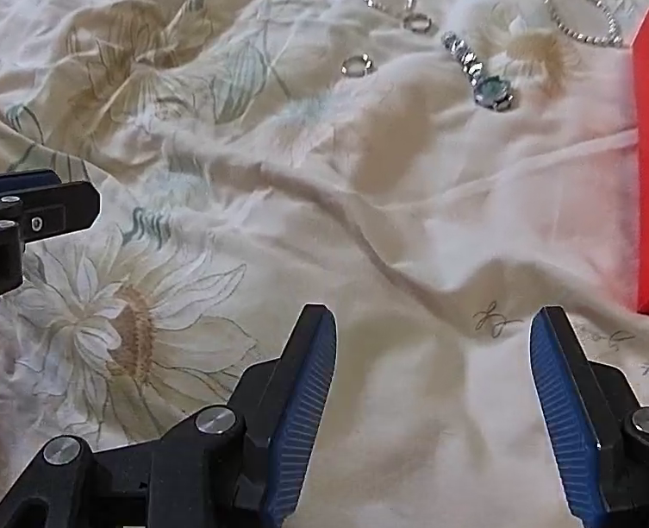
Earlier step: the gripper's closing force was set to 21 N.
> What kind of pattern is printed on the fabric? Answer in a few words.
Large flowers and leaves
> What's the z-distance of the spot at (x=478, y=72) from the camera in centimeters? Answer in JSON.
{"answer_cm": 31.5}
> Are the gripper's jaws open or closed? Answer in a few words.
Open, holding nothing
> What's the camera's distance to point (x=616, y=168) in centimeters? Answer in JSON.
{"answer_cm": 26.7}
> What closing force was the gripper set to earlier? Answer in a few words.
21 N
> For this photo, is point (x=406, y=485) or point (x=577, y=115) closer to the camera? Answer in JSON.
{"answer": "point (x=406, y=485)"}
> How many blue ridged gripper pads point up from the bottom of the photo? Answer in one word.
Two
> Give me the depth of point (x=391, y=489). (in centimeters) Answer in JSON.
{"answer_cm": 20.3}
